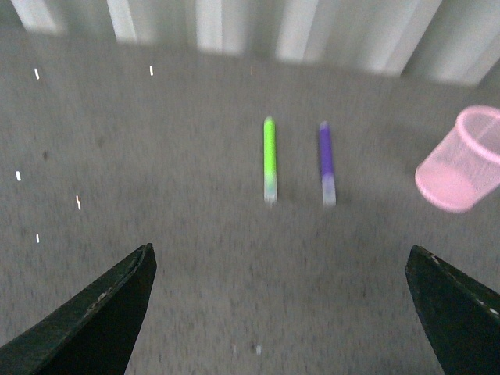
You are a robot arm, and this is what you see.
Operator: How far do I need to slide sideways to line up with the pink cup?
Robot: 9.2 inches to the right, approximately.
Operator: In order to align with the purple pen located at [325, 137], should the arm translate left or right?
Robot: I'm going with right.
Operator: How far must the jaws travel forward to reach the level of the purple pen?
Robot: Something like 13.4 inches.
Operator: Along the approach vector, what's the offset from the TCP to the pink cup?
Robot: 9.5 inches in the pointing direction.
